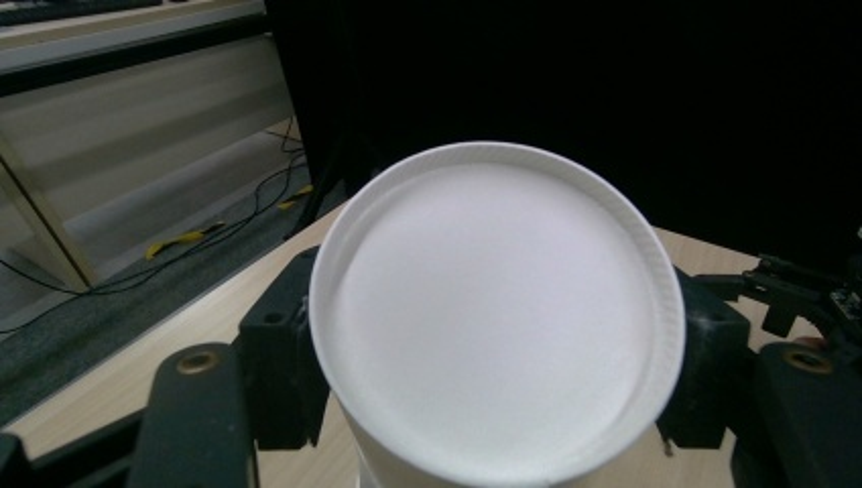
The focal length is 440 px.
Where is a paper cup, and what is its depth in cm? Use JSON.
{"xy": [499, 318], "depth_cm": 7.7}
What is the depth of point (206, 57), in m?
1.488
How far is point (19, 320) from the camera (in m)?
1.306
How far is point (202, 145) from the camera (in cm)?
158.4
